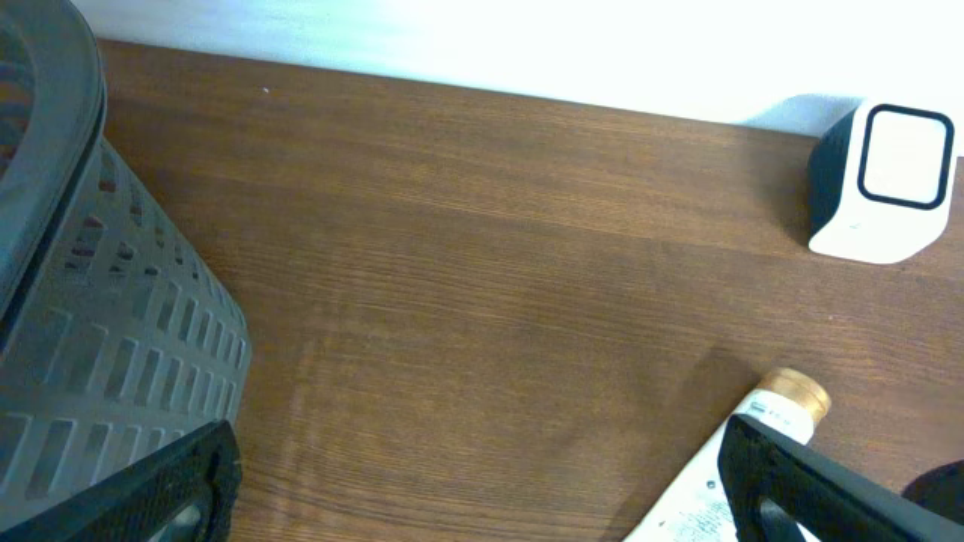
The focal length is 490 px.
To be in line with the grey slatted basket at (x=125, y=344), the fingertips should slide 16 cm left.
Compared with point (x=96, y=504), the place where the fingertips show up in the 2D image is higher.
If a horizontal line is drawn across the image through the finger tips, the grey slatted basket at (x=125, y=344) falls above it.
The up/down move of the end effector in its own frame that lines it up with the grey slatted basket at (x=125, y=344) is 5 cm down.
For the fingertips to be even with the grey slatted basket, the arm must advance 11 cm.
